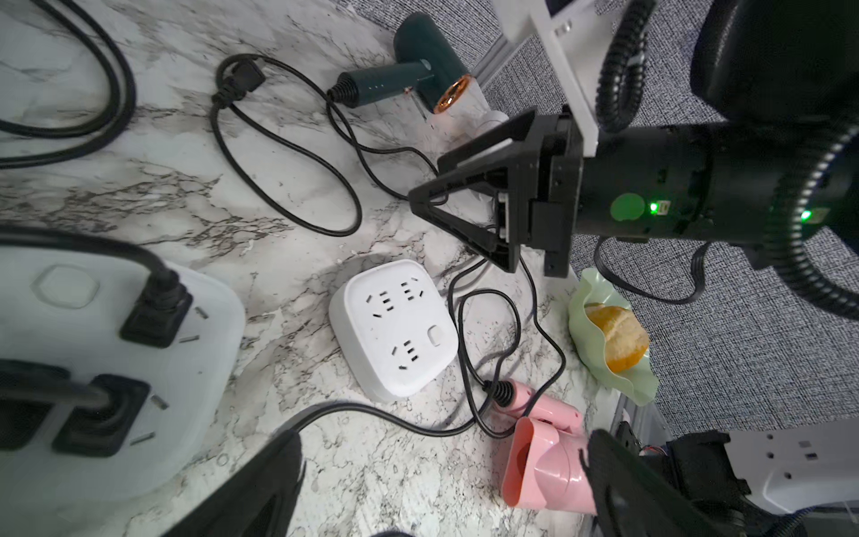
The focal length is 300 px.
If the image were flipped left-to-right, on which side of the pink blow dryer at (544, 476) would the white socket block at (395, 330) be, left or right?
Right.
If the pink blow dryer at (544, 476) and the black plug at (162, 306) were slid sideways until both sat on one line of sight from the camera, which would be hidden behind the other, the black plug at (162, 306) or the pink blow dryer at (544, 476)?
The pink blow dryer.
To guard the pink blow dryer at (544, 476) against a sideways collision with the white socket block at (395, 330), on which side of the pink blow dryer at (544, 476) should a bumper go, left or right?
Left.
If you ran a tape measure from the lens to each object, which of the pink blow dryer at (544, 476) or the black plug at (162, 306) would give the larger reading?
The pink blow dryer.
